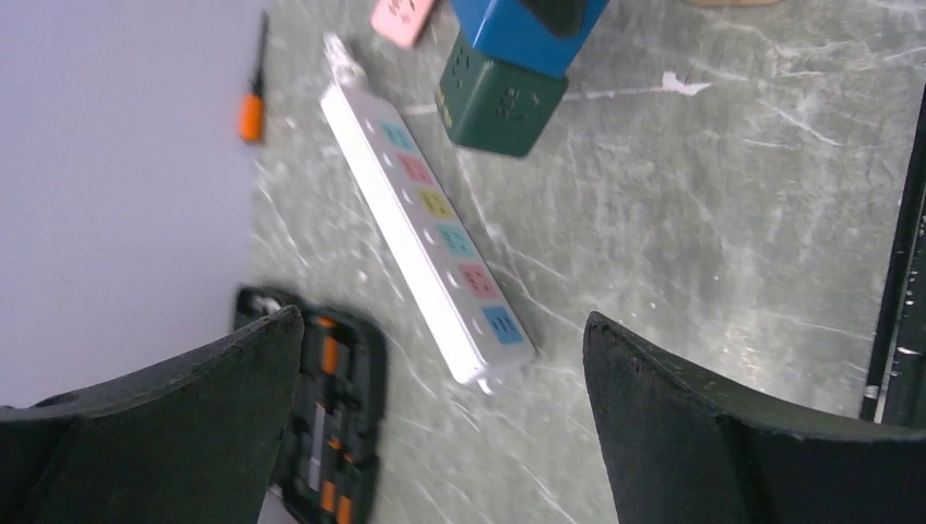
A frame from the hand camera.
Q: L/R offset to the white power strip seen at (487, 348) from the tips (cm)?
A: 2.4 cm to the right
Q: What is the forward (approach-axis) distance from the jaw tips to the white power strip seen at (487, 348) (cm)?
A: about 8.6 cm
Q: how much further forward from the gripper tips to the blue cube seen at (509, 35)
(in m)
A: about 0.155 m
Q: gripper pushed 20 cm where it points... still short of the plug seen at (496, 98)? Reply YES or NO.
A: NO
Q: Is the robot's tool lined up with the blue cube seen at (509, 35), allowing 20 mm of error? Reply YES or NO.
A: NO
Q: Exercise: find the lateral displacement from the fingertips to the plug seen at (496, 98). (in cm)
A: 2.4 cm to the right
